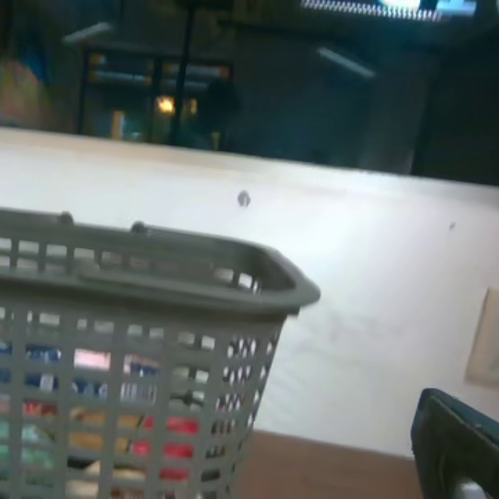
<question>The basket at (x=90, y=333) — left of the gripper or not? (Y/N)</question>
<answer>Y</answer>
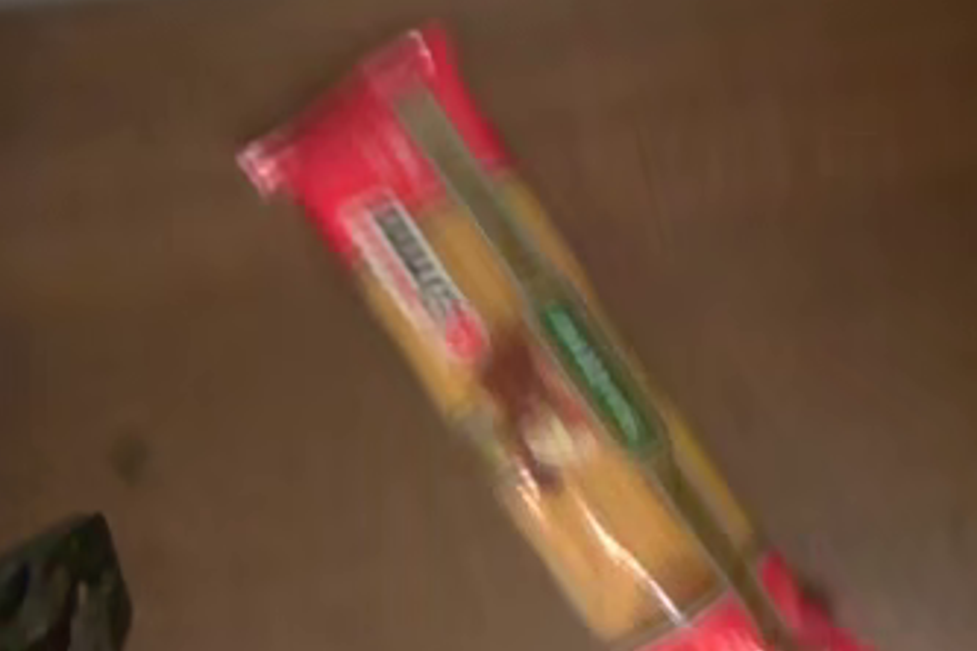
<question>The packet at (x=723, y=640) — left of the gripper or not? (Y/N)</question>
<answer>N</answer>
